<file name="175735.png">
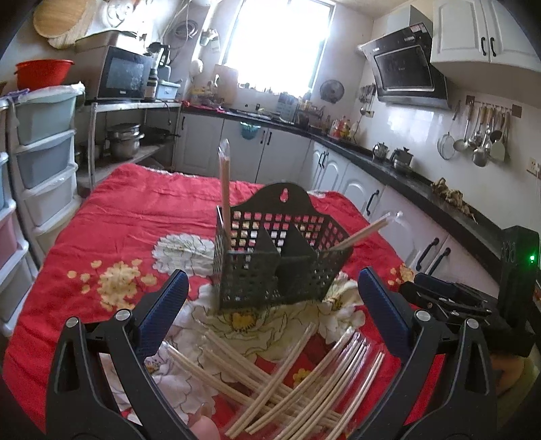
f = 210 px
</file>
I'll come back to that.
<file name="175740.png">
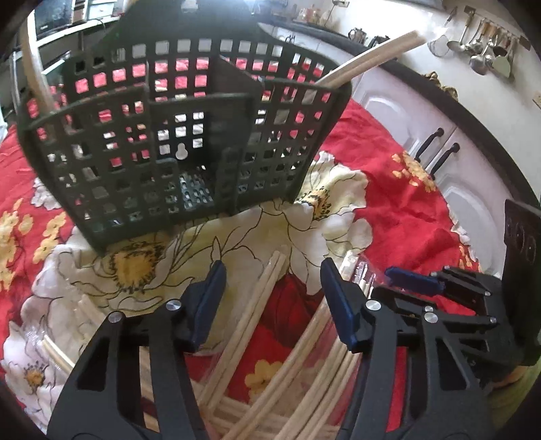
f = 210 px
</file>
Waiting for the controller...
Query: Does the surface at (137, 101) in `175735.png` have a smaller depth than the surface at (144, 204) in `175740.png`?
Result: No.
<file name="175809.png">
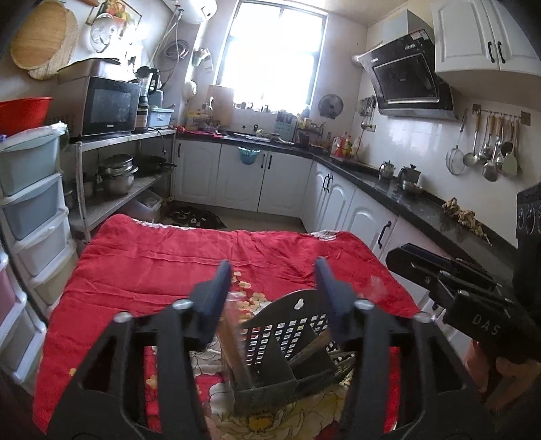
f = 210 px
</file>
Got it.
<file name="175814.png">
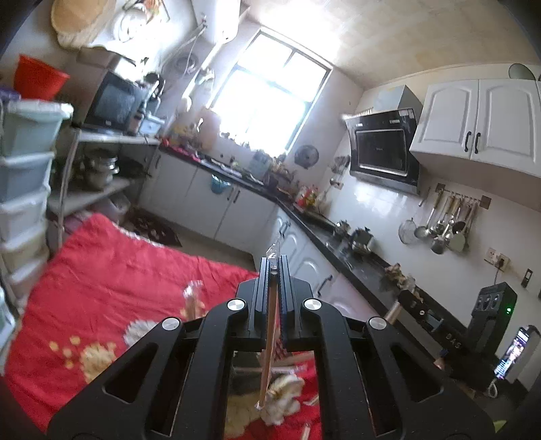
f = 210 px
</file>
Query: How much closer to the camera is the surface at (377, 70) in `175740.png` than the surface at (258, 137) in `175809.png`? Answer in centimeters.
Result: 160 cm.
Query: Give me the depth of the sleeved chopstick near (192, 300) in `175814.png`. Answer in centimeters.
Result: 24 cm.
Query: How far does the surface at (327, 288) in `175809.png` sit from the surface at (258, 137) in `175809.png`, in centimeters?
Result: 218 cm.
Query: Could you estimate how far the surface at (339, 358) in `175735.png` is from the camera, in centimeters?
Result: 22 cm.
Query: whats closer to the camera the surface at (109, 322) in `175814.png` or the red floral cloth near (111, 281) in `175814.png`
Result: The surface at (109, 322) in `175814.png`.
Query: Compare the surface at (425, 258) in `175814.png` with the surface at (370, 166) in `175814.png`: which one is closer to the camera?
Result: The surface at (425, 258) in `175814.png`.
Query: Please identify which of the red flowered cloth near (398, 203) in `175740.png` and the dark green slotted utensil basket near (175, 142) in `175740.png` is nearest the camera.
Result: The dark green slotted utensil basket.
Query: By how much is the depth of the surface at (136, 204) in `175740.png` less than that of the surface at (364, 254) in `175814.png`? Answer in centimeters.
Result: 114 cm.
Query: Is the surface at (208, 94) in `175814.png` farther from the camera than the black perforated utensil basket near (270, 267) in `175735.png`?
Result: Yes.
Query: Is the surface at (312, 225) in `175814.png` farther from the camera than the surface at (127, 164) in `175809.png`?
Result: Yes.
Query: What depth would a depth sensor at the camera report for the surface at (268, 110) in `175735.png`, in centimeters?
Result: 218 cm.
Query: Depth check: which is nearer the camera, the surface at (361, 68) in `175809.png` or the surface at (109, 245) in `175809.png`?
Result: The surface at (109, 245) in `175809.png`.
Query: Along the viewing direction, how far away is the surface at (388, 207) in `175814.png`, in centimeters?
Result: 144 cm.
